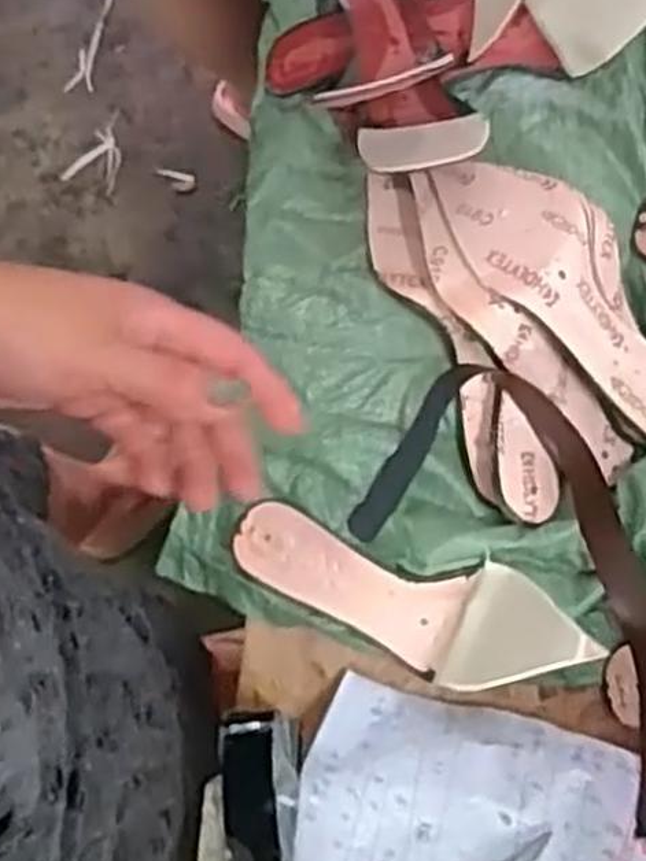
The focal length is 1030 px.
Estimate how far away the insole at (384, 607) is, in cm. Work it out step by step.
Endpoints: (232, 551), (606, 657)
Physical span ≈ 22.6 cm
Span in pixels = √((606 - 232)² + (657 - 551)²) = 389 px
Distance = focal length · physical span / span in pixels = 1030 · 22.6 / 389 = 59.8 cm
